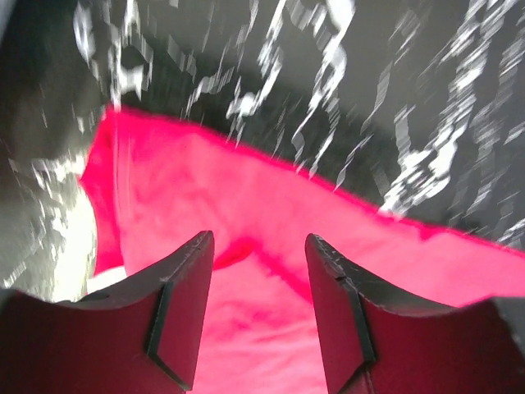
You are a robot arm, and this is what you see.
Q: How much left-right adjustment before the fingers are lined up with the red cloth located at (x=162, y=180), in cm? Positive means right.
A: -7.1
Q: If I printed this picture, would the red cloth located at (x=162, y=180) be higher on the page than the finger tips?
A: yes
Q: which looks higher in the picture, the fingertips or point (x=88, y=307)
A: the fingertips
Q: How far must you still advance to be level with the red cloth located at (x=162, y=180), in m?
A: 0.077
